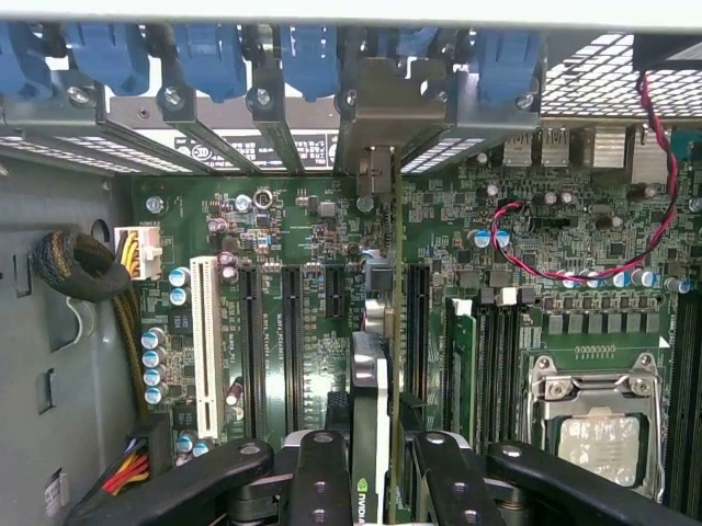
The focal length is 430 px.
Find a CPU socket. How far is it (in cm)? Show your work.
Position in the image: (593, 419)
Edges: (523, 428), (660, 426)
Size in the image = sqrt((660 - 523)**2 + (428 - 426)**2) = 137 px
True size ~ 7.3 cm
Distance = focal length * true size / size in the image = 430 * 7.3 / 137 = 22.9 cm
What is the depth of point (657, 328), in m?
0.222
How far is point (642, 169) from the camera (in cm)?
18.6
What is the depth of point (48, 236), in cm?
14.7
